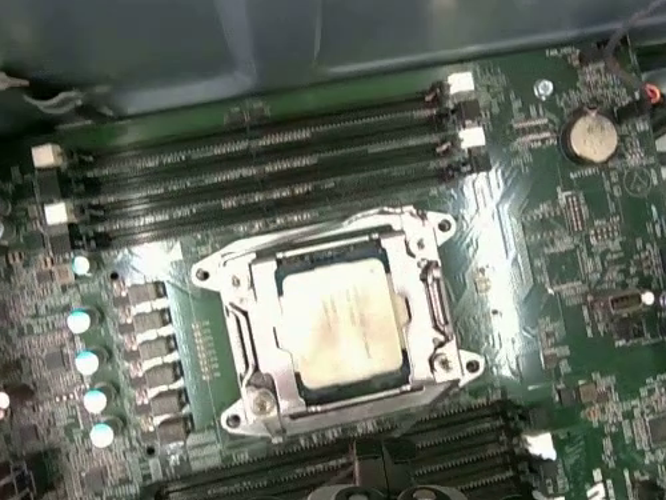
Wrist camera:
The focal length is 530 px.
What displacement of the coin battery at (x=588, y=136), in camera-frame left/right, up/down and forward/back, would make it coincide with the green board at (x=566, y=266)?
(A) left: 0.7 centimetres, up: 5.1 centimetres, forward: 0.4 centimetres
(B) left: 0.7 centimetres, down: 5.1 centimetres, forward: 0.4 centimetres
(B) left: 0.7 centimetres, down: 5.1 centimetres, forward: 0.4 centimetres
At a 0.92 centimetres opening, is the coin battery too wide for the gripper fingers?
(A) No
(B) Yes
(B) Yes
